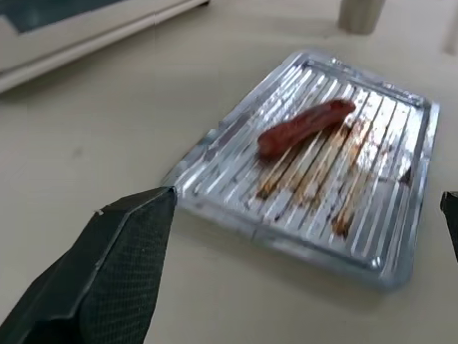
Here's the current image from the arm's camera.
estimated width of the sausage (centimetres): 2
measured depth of the tray (centimetres): 25
